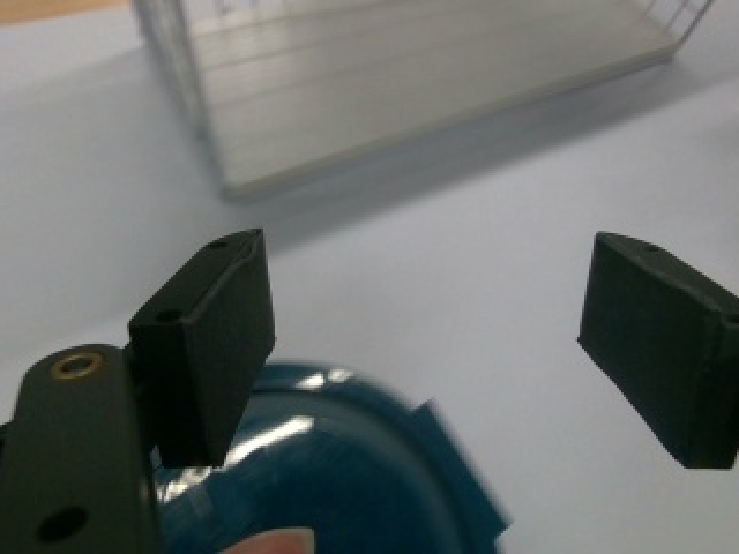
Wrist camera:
Find the depth of the blue lid at (333, 474). Report lengths in mm. It may not be in the frame, in which case answer 'unknown'. around 172 mm
Where along the depth axis is the spot at (24, 428), counting from the camera? Report lengths in mm. around 62 mm
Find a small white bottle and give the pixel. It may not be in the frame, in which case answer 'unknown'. unknown
